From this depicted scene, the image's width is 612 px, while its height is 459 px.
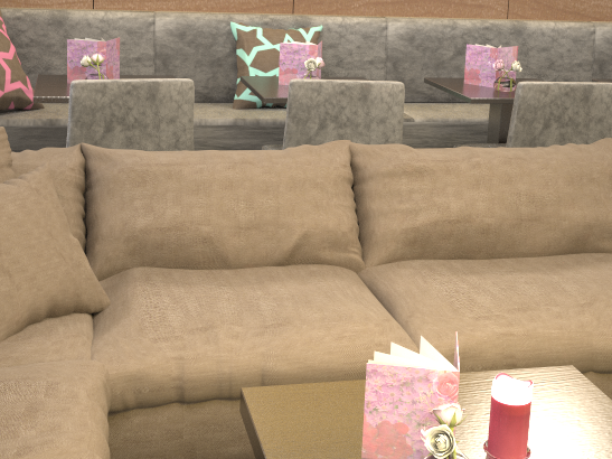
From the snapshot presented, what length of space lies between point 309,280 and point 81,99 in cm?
98

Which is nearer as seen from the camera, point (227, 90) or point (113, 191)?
point (113, 191)

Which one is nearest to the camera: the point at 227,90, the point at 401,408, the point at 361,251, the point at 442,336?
the point at 401,408

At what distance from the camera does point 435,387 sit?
1.56 m

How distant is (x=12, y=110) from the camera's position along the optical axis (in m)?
4.01

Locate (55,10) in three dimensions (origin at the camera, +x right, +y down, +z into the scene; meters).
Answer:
(-1.06, -0.92, 4.13)

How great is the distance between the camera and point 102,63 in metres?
3.48

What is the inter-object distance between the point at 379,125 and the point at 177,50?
1409 mm

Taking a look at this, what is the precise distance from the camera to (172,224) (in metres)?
2.38

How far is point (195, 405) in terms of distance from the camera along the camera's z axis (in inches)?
79.9

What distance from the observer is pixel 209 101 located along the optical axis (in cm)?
436

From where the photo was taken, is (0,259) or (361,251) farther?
(361,251)

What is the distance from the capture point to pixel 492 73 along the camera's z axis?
382cm

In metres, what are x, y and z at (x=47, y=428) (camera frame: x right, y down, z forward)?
(-0.43, 0.32, 1.69)

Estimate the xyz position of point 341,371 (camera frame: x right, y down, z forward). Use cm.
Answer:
(7, 29, 207)

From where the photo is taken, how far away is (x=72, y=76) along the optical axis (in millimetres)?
3504

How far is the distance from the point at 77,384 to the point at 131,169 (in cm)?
71

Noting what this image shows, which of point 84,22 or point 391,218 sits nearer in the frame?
point 391,218

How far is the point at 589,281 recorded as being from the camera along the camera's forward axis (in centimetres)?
248

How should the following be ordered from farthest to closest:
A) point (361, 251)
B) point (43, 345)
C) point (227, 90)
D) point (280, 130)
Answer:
point (227, 90), point (280, 130), point (361, 251), point (43, 345)

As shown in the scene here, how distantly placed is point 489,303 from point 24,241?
3.41 feet

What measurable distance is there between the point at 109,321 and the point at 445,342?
2.37ft

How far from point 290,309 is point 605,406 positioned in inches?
28.6
